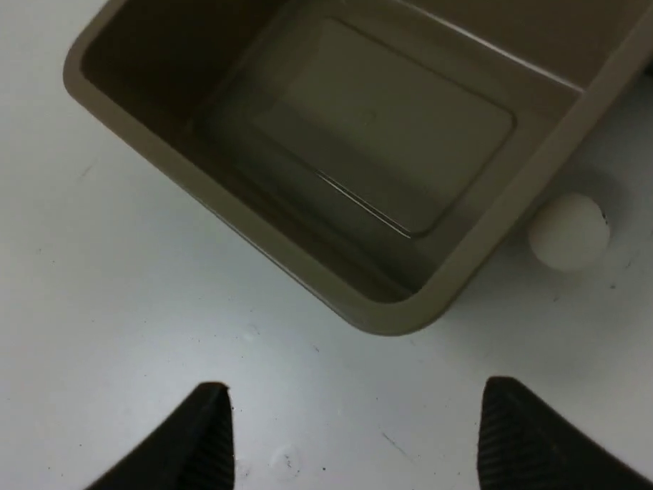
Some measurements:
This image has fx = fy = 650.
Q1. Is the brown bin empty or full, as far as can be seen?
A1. The visible part of the bin is empty.

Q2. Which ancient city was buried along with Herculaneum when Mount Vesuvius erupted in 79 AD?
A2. Pompeii was buried in that eruption.

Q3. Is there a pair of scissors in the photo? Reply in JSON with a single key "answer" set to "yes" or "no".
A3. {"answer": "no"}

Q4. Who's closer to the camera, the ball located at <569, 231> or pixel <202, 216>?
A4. the ball located at <569, 231>

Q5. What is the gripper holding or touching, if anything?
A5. The gripper isn't holding anything; its black fingers are apart with nothing between them.

